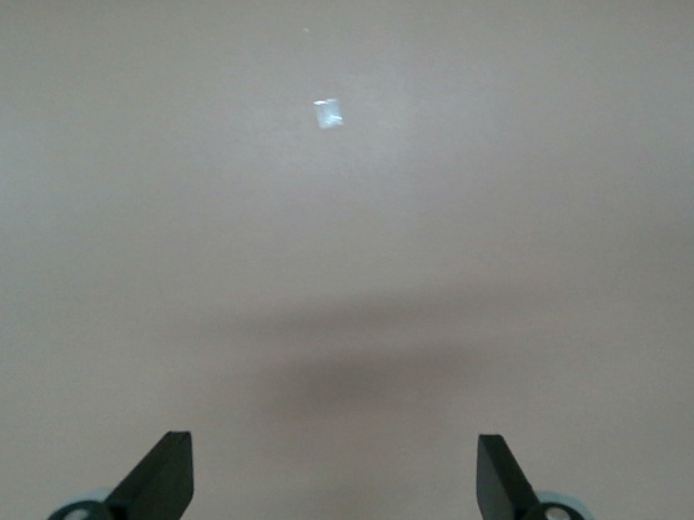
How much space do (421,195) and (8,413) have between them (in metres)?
0.571

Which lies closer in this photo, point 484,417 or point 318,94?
point 318,94

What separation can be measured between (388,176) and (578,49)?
24.8 cm

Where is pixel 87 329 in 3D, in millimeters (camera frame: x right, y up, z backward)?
(-310, -84, -589)

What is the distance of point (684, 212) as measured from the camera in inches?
21.12

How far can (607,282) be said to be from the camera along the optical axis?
553 mm

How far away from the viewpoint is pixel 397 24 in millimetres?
519

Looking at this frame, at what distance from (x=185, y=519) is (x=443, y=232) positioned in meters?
0.486

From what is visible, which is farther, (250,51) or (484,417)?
(484,417)

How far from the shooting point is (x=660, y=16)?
505 mm

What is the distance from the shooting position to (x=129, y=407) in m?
0.602

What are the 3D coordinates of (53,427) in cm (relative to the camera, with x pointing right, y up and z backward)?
(-36.5, -20.8, -61.0)

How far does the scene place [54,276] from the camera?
581 millimetres

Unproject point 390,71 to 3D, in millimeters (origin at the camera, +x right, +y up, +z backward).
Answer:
(47, 207, -528)

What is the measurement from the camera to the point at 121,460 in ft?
2.007

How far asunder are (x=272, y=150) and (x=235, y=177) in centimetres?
5.3

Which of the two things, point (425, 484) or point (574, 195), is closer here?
point (574, 195)

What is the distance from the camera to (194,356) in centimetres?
58.8

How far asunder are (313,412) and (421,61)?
1.399 ft

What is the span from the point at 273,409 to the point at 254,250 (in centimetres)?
19.8

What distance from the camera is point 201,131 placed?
0.547 m
